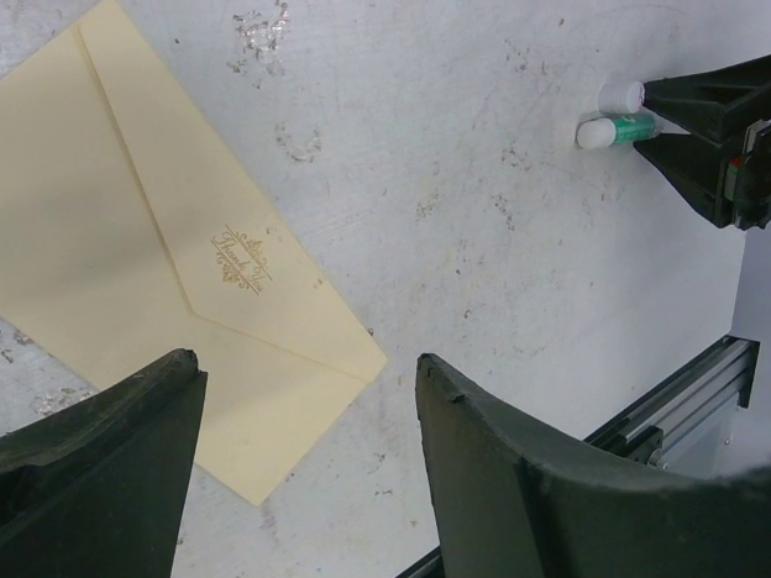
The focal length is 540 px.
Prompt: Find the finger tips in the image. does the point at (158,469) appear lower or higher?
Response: lower

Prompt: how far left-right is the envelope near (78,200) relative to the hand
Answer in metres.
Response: 0.089 metres left

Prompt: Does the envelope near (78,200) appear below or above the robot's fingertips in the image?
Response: above

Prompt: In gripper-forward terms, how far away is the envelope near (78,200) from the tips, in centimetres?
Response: 7.6 centimetres

